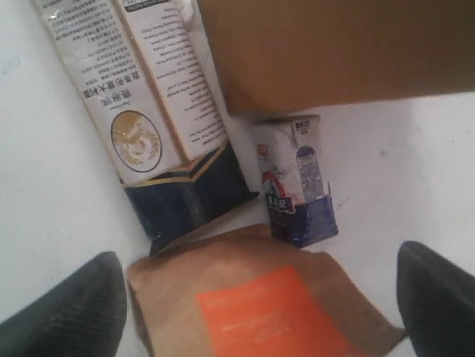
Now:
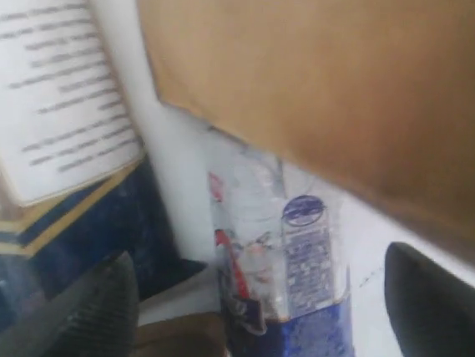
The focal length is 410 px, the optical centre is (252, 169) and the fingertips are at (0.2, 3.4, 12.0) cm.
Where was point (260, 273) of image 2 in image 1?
[289, 183]
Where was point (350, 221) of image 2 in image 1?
[327, 161]
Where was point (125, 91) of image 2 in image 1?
[218, 110]
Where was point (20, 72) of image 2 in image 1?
[188, 104]
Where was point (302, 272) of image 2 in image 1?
[308, 181]
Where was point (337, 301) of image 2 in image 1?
[325, 196]
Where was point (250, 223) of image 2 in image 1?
[283, 161]
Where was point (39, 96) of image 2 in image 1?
[194, 113]
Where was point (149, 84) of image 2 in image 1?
[225, 107]
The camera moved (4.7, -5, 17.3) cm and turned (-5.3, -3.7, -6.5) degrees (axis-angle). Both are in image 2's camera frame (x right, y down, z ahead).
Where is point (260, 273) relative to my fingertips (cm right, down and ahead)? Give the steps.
Same point in image 1: (289, 183)
Lens distortion: small
With the camera's turn undone = (289, 183) rotated by (5.3, 3.7, 6.5) degrees = (316, 151)
Parallax in y = 151 - 273 = -122 px
Pixels from centre = 151 - 169 = -18 px
Depth = (focal length · move down - pixels from centre · move ahead) / parallax = (410 · (-5) - (-18) · 17.3) / (-122) = (-2050 - (-311.4)) / (-122) = -1738.6 / (-122) = 14.3 cm
Right of the camera = (x - centre x) · depth / focal length = (260 - 252) · 14.3 / 410 = 0.3 cm
Down from the camera = (y - centre y) · depth / focal length = (273 - 169) · 14.3 / 410 = 3.6 cm
From the fingertips = (right, down, depth) - fingertips = (0.3, 3.6, 14.3) - (0.2, 3.4, 12.0) = (0.1, 0.2, 2.3) cm
Is that point where the fingertips would close? no
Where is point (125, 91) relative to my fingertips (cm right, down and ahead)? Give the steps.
Same point in image 1: (218, 110)
Lens distortion: small
With the camera's turn undone = (218, 110) rotated by (5.3, 3.7, 6.5) degrees = (253, 69)
Parallax in x = 253 - 125 = 128 px
Pixels from centre = 253 - 252 = 1 px
Depth = (focal length · move right - pixels from centre · move ahead) / parallax = (410 · 4.7 - 1 · 17.3) / 128 = (1927 - 17.3) / 128 = 1909.7 / 128 = 14.9 cm
Right of the camera = (x - centre x) · depth / focal length = (125 - 252) · 14.9 / 410 = -4.6 cm
Down from the camera = (y - centre y) · depth / focal length = (91 - 169) · 14.9 / 410 = -2.8 cm
From the fingertips = (right, down, depth) - fingertips = (-4.6, -2.8, 14.9) - (0.2, 3.4, 12.0) = (-4.8, -6.2, 2.9) cm
Is that point where the fingertips would close? no
